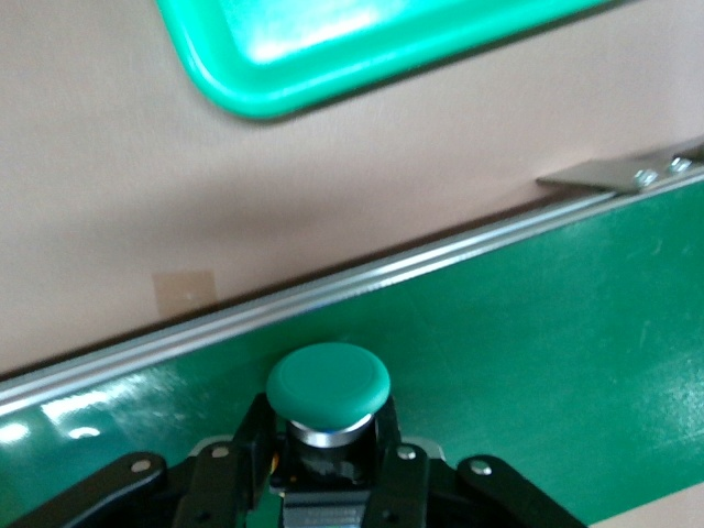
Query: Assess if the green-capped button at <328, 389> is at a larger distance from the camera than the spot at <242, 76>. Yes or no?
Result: No
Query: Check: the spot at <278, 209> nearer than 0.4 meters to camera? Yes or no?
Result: Yes
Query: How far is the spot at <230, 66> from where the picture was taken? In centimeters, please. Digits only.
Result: 17
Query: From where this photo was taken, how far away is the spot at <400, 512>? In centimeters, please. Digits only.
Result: 9
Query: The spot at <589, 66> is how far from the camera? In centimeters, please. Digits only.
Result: 21
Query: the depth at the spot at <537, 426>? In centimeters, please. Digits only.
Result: 18
